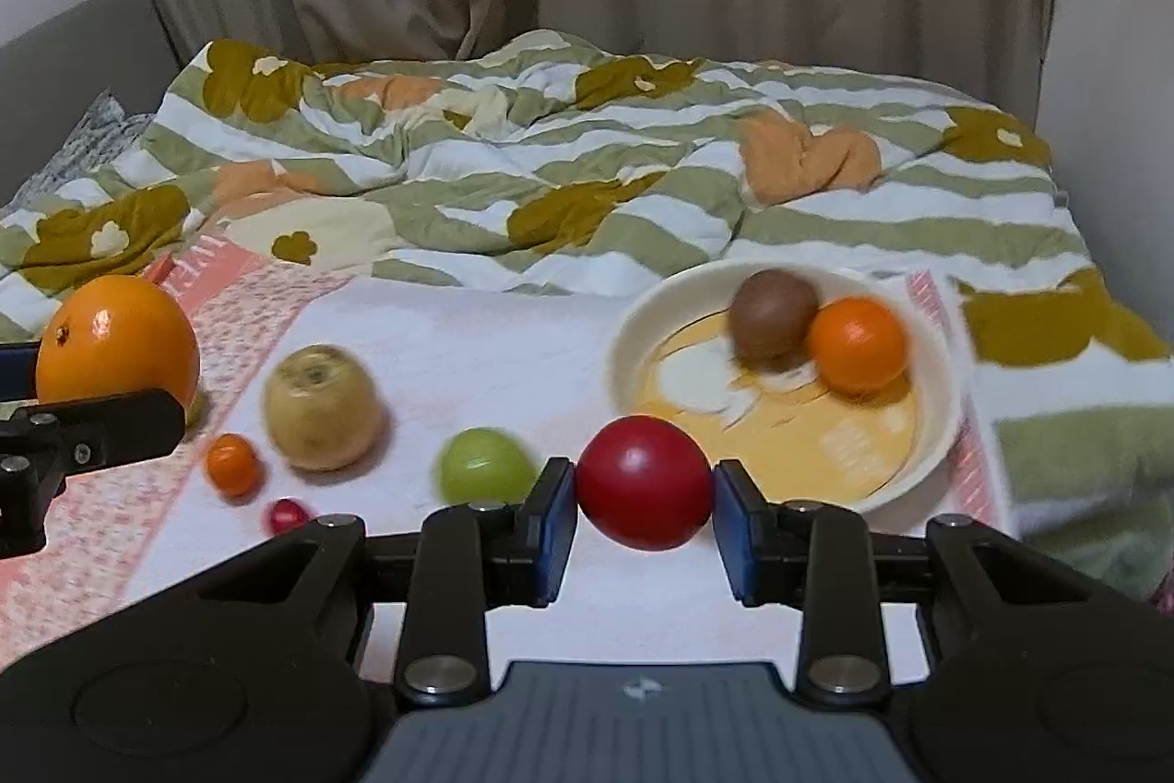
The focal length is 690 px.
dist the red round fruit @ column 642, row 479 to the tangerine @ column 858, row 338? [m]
0.256 m
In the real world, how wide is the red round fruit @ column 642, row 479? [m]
0.029 m
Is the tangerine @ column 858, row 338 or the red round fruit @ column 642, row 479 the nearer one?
the red round fruit
